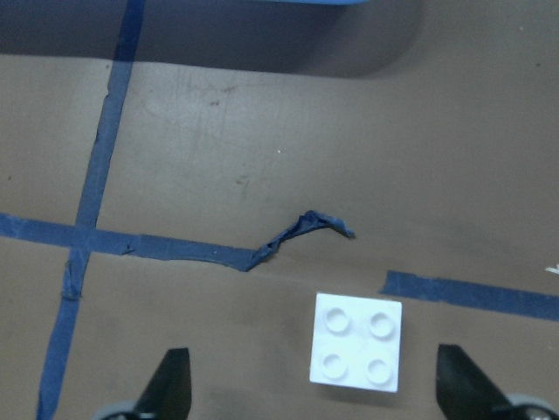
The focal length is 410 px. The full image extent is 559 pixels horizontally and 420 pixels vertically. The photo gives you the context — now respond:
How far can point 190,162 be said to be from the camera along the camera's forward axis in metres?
0.186

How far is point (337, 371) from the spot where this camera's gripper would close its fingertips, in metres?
0.015

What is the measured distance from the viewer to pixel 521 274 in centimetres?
16.8

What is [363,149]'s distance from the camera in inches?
7.17

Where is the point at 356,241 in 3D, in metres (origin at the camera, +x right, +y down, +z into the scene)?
(0.032, 0.014, 0.175)

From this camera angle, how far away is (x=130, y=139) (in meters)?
0.190

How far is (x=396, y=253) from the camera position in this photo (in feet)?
0.568

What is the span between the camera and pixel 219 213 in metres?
0.181

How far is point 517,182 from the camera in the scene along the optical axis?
0.175m

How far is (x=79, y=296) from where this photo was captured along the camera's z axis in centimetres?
17.9

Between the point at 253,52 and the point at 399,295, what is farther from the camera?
the point at 253,52

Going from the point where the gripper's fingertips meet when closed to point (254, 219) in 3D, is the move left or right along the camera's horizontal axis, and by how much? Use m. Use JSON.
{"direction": "left", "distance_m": 0.024}

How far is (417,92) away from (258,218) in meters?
0.092

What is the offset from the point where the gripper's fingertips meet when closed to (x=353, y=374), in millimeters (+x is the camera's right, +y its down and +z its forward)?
(14, 2, -12)

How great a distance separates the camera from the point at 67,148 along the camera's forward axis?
0.628 feet

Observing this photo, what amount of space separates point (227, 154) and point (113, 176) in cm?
5.4

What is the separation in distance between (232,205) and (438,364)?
103 mm

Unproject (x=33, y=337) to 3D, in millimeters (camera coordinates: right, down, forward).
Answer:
(-109, 56, 177)

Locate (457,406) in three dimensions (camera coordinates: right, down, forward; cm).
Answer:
(5.6, 6.2, 12.9)

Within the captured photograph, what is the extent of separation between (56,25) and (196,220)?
0.409 ft

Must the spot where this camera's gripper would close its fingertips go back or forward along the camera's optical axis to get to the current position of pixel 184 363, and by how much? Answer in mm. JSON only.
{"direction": "back", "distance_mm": 21}

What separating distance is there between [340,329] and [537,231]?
9.5cm

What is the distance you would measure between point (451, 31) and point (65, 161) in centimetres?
19.0
